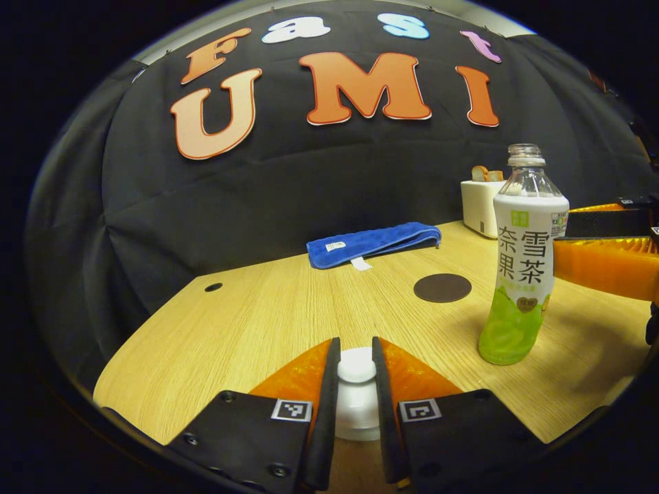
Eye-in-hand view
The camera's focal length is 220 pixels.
[request] Depth estimate for the folded blue towel seen at column 371, row 242, please. Answer in centimeters.
[reply] 58.2 centimetres.
[request] I'd like the distance from the camera to the wooden table seen at column 256, row 322. Answer in centimeters.
[reply] 34.4 centimetres.
[request] Checking: how far is the dark round coaster seen at column 442, row 287 from my camera right now? Answer in centimeters.
[reply] 32.4 centimetres.
[request] Find the distance between the white teacup lid seen at column 356, row 405 and the camera. Answer in centimeters.
[reply] 8.0 centimetres.
[request] Which is nearer to us in this shot, point column 194, row 377 or point column 353, row 208?
[reply] Point column 194, row 377.
[request] Between point column 423, row 196 and point column 253, row 290, which is at greater depth?
[reply] Point column 423, row 196.
